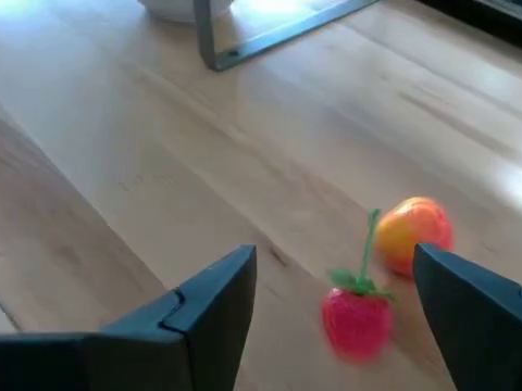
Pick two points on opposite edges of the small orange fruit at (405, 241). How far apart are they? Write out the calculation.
Physical size ≈ 3.1 cm
Endpoints: (383, 258), (445, 211)
Size in the image = √((445 - 383)² + (258 - 211)²) = 78 px
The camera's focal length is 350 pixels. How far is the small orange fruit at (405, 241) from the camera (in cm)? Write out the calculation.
Depth = focal length · physical size / size in the image = 350 · 3.1 / 78 = 13.9 cm
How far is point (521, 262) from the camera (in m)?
0.160
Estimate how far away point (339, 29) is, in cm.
27.9
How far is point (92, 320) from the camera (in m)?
0.125
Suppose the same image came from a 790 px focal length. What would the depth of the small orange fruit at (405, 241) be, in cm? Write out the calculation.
Depth = focal length · physical size / size in the image = 790 · 3.1 / 78 = 31.4 cm
